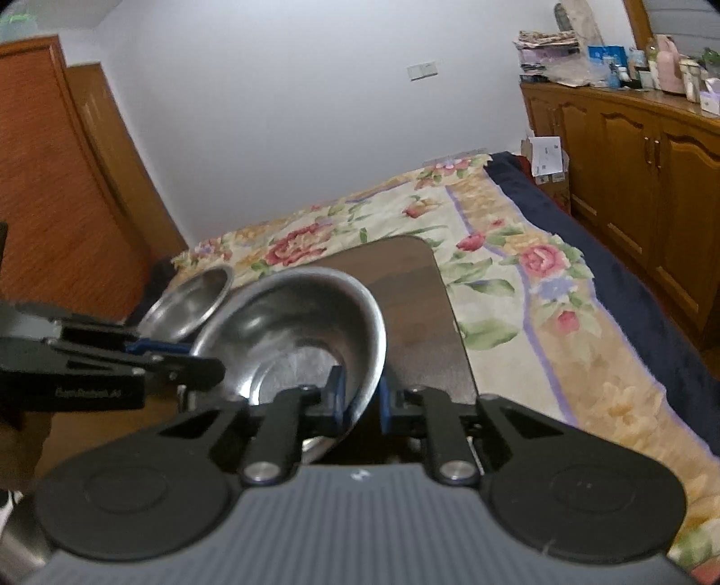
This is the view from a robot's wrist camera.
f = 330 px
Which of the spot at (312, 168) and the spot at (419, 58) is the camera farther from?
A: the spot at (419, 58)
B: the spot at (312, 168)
B
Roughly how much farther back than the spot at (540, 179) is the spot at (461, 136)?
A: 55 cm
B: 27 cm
B
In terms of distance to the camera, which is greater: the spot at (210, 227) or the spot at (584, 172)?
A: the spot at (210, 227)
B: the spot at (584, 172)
A
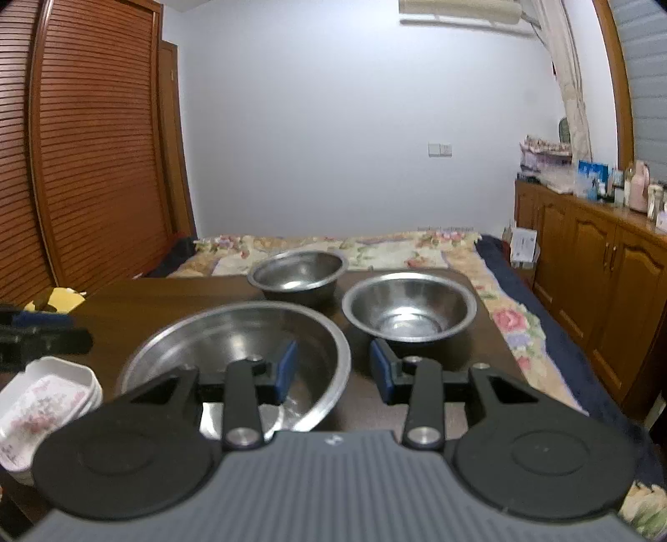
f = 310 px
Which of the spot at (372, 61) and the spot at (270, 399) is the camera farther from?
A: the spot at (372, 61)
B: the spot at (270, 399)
A
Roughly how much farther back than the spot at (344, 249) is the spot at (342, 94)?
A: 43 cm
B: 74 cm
A
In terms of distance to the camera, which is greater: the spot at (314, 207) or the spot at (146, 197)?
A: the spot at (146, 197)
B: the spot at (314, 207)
B
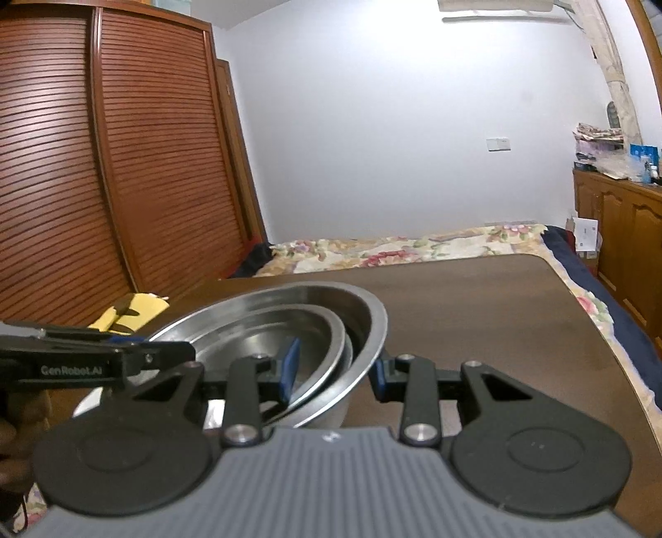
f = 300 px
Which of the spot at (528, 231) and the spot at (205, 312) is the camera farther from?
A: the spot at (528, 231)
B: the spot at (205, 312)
A
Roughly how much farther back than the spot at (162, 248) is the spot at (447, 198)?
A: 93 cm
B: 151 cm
A
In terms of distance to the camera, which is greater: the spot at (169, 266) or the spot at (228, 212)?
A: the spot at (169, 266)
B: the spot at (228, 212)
B
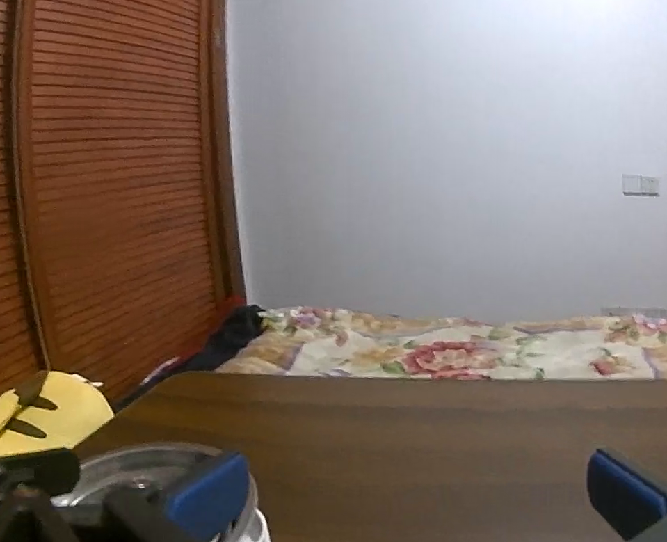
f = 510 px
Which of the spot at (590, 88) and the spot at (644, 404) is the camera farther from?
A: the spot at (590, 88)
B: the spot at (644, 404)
A
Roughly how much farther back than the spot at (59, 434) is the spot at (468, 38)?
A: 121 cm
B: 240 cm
A
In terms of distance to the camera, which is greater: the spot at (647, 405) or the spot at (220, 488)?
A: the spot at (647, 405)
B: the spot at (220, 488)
A
